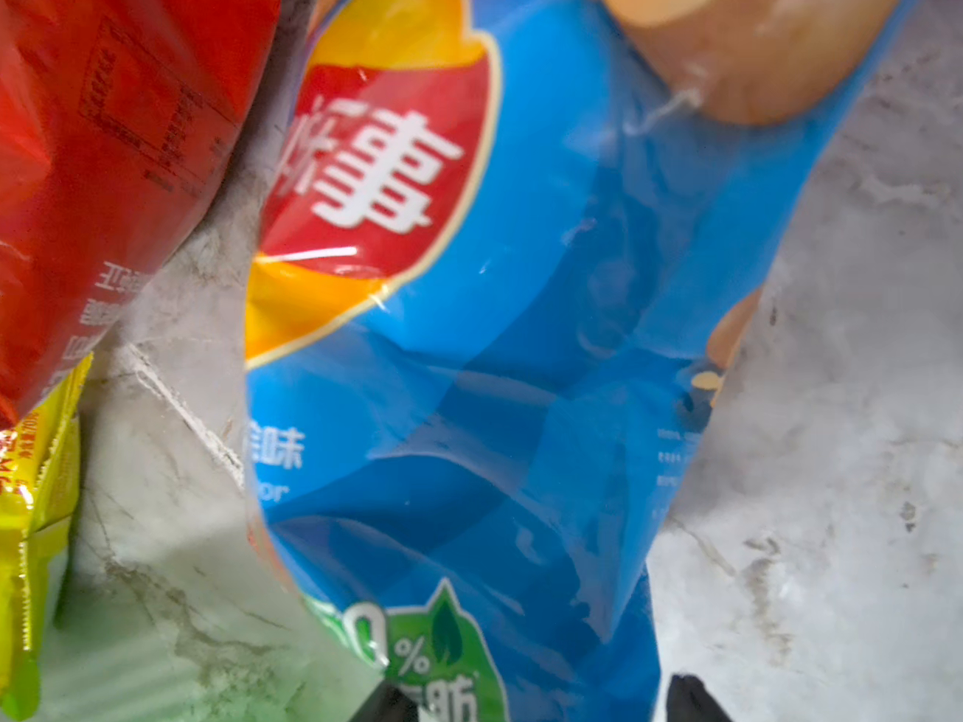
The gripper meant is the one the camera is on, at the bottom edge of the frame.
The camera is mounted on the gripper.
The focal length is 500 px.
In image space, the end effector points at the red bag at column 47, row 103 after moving up.
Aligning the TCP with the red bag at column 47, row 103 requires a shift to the left.
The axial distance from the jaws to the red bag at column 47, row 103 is eight centimetres.
